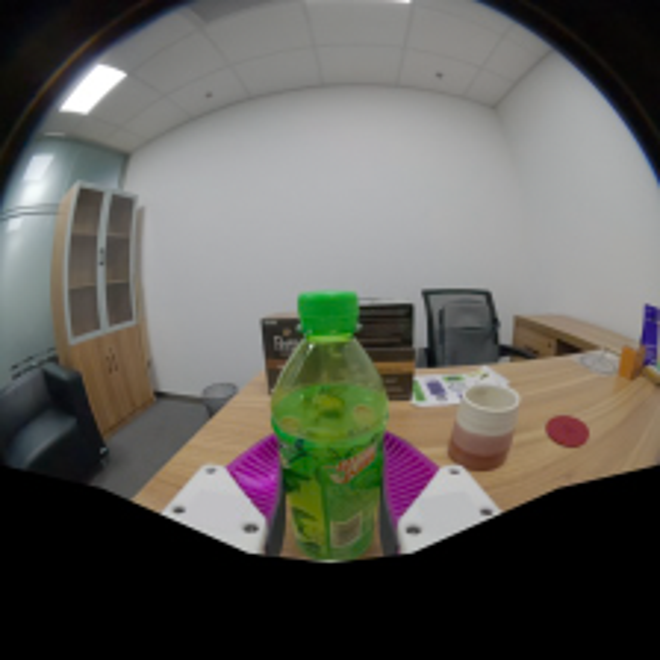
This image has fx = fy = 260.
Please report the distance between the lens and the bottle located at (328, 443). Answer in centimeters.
~9.4 centimeters
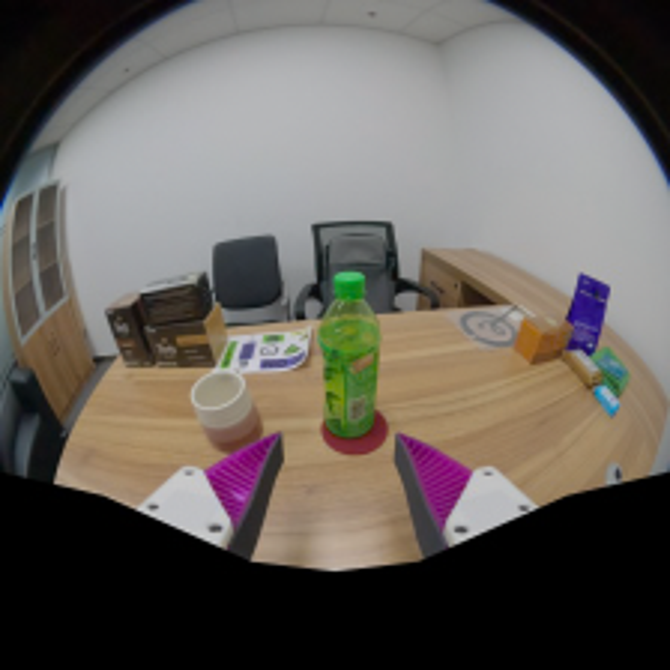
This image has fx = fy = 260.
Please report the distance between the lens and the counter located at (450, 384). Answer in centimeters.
~39.7 centimeters
